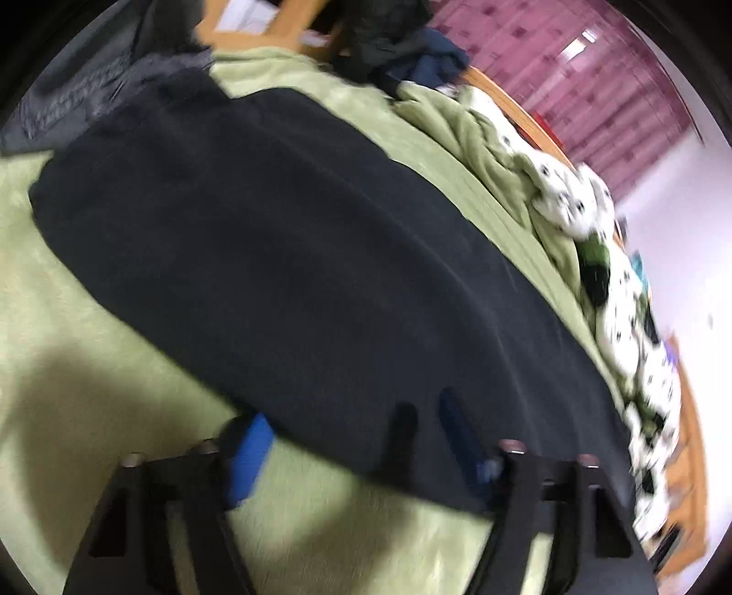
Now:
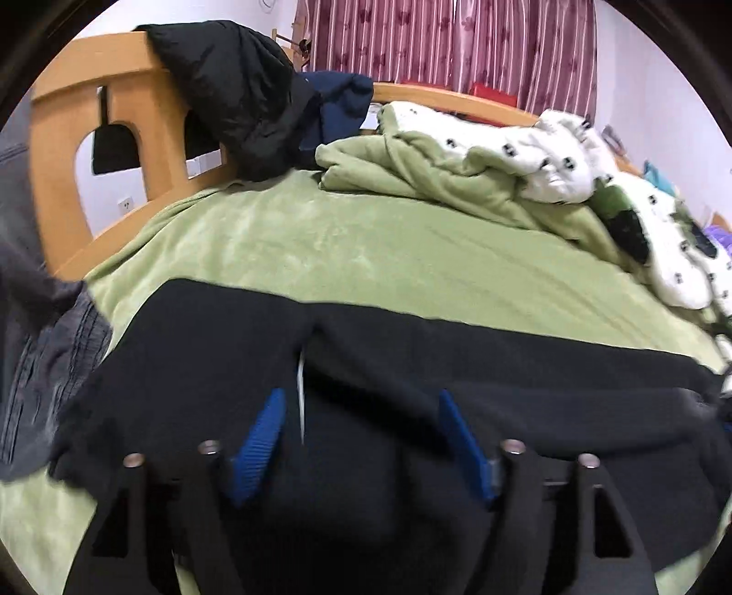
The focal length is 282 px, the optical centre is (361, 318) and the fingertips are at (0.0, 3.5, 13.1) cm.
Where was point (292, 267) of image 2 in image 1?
[380, 139]
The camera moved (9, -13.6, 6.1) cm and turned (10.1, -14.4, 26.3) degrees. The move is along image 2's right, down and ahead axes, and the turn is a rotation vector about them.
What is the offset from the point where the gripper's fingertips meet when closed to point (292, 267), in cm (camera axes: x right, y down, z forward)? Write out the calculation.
In image 1: (380, 139)
Lens distortion: too large to triangulate
Depth by eye: about 31.1 cm
Right of the camera: about -7.9 cm
Down from the camera: about -5.8 cm
From the fingertips = (right, down, depth) - fingertips = (-7.9, -5.8, 31.1) - (0.0, 3.5, 13.1) = (-7.9, -9.3, 18.0) cm
Between the fingers? no
